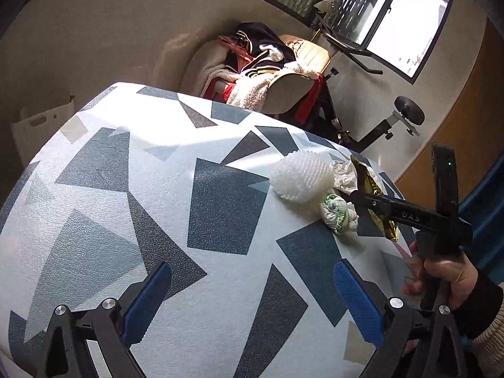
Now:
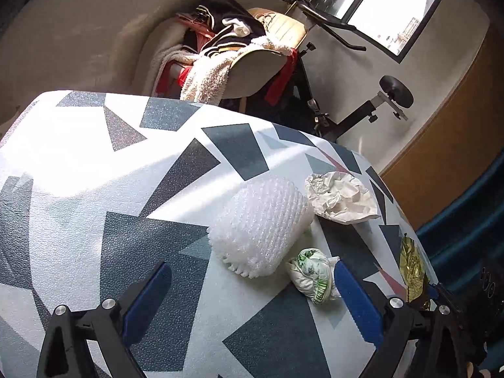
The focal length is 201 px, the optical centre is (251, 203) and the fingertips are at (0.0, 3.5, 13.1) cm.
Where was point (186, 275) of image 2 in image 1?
[253, 198]
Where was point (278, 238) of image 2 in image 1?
[313, 178]
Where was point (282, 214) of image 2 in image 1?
[314, 168]
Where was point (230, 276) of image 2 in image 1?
[281, 204]
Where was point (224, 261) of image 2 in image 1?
[278, 192]
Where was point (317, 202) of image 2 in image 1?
[337, 178]
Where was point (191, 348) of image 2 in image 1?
[254, 240]
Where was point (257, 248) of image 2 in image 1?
[301, 179]
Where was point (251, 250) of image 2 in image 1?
[298, 179]
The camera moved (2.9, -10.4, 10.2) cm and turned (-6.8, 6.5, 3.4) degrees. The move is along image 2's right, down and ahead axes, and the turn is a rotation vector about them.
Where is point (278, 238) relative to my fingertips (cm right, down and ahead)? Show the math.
Match in image 1: (313, 178)
Lens distortion: small
Without the rotation = (313, 178) rotated by (6.8, -6.5, -3.4) degrees = (288, 151)
Disparity in y = 151 - 238 = -87 px
Pixels from centre = 151 - 203 = -52 px
Depth = (focal length × move down - pixels from centre × move ahead) / disparity = (201 × (-10.4) - (-52) × 10.2) / (-87) = (-2090.4 - (-530.4)) / (-87) = -1560 / (-87) = 17.9 cm
Right of the camera = (x - centre x) × depth / focal length = (278 - 251) × 17.9 / 201 = 2.4 cm
Down from the camera = (y - centre y) × depth / focal length = (238 - 203) × 17.9 / 201 = 3.1 cm
From the fingertips = (right, down, depth) - fingertips = (2.4, 3.1, 17.9) - (0.0, 3.5, 13.1) = (2.4, -0.4, 4.8) cm
Between the fingers? no
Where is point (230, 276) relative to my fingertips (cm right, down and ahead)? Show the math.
Match in image 1: (281, 204)
Lens distortion: small
Without the rotation = (281, 204) rotated by (6.8, -6.5, -3.4) degrees = (257, 179)
Disparity in y = 179 - 276 = -97 px
Pixels from centre = 179 - 203 = -24 px
Depth = (focal length × move down - pixels from centre × move ahead) / disparity = (201 × (-10.4) - (-24) × 10.2) / (-97) = (-2090.4 - (-244.8)) / (-97) = -1845.6 / (-97) = 19.0 cm
Right of the camera ≈ -2.1 cm
Down from the camera ≈ 7.3 cm
From the fingertips = (right, down, depth) - fingertips = (-2.1, 7.3, 19.0) - (0.0, 3.5, 13.1) = (-2.1, 3.8, 5.9) cm
Between the fingers? no
